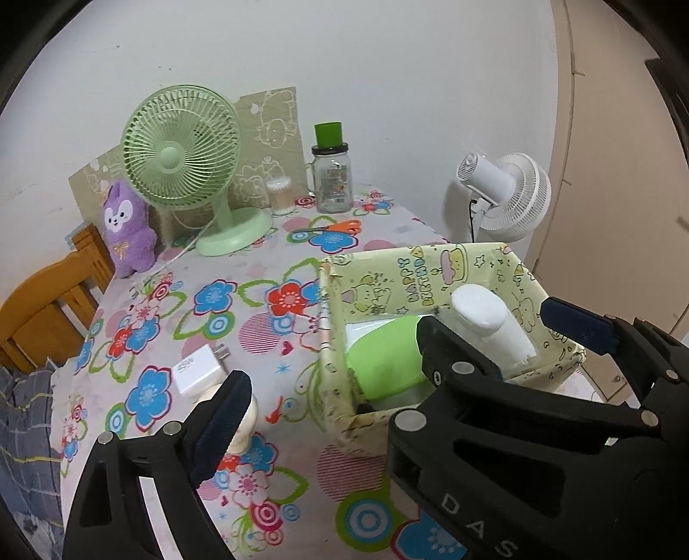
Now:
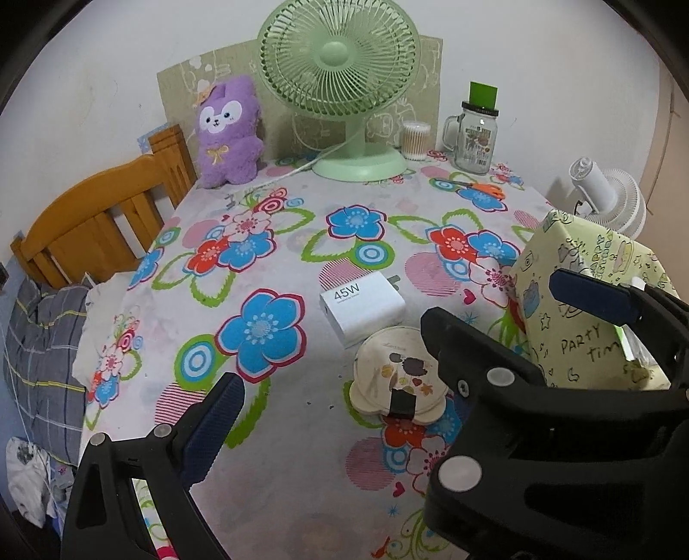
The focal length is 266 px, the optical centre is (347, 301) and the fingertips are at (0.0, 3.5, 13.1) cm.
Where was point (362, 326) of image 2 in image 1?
[195, 388]
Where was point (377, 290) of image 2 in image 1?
[203, 361]
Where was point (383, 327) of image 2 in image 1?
[211, 386]
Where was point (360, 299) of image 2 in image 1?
[193, 368]
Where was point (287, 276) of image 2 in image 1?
[164, 353]
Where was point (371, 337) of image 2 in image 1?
[203, 394]
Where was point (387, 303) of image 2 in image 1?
[209, 369]
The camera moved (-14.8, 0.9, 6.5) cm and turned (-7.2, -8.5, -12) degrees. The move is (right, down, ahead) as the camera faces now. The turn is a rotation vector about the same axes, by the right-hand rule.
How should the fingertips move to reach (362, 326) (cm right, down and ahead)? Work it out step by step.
Same point in image 1: (195, 388)
Lens distortion: too large to triangulate
Estimated depth ≈ 19.6 cm
Right of the camera = (x - centre x) · depth / focal length = (362 - 347) · 19.6 / 266 = 1.1 cm
Down from the camera = (y - centre y) · depth / focal length = (326 - 301) · 19.6 / 266 = 1.8 cm
Offset = (right, down, depth) - fingertips = (1.1, 1.8, 19.6) - (0.0, 3.5, 13.1) = (1.1, -1.7, 6.5) cm
Between the fingers? no
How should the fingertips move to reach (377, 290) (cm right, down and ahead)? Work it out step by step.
Same point in image 1: (203, 361)
Lens distortion: too large to triangulate
Estimated depth ≈ 21.2 cm
Right of the camera = (x - centre x) · depth / focal length = (377 - 347) · 21.2 / 266 = 2.4 cm
Down from the camera = (y - centre y) · depth / focal length = (290 - 301) · 21.2 / 266 = -0.9 cm
Offset = (right, down, depth) - fingertips = (2.4, -0.9, 21.2) - (0.0, 3.5, 13.1) = (2.4, -4.4, 8.1) cm
Between the fingers? no
